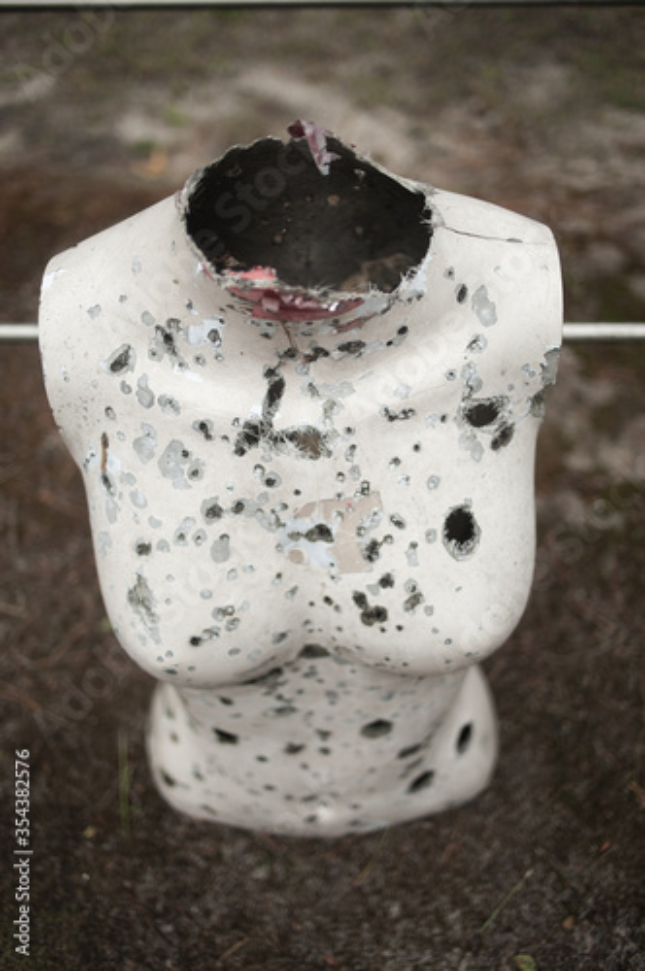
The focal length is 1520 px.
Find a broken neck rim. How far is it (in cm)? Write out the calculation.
Position in the image: (307, 232)
Endpoints: (177, 202), (428, 259)
Apparent span = √((428 - 177)² + (259 - 202)²) = 257 px
Actual span ≈ 18.4 cm
Distance from the camera = focal length × actual span / apparent span = 1520 × 18.4 / 257 = 108.8 cm
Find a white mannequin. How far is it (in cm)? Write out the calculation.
Position in the image: (309, 478)
Endpoints: (292, 129), (327, 834)
Apparent span = √((327 - 292)² + (834 - 129)²) = 706 px
Actual span ≈ 52.1 cm
Distance from the camera = focal length × actual span / apparent span = 1520 × 52.1 / 706 = 112.2 cm
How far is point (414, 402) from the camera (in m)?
1.097
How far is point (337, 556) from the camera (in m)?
1.142
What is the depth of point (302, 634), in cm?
118.5
